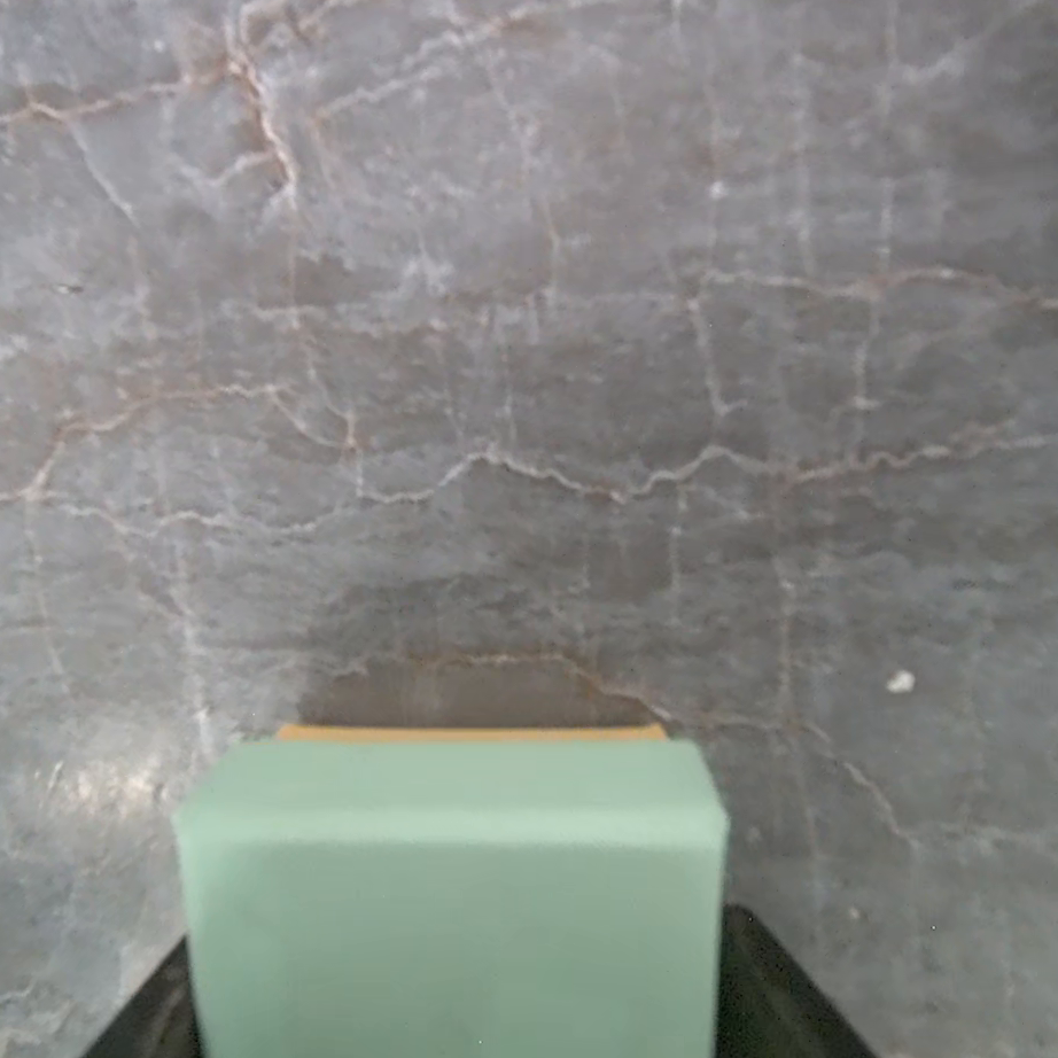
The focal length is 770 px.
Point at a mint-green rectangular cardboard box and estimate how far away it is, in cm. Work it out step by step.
Pixel: (458, 907)
Edges: (193, 967), (715, 967)
Size in the image = 715 - 193 = 522 px
Physical size ≈ 4.8 cm
Depth = focal length × physical size / size in the image = 770 × 4.8 / 522 = 7.1 cm
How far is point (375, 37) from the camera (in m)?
0.088
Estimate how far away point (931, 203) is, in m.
0.085
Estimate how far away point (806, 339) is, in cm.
8.8
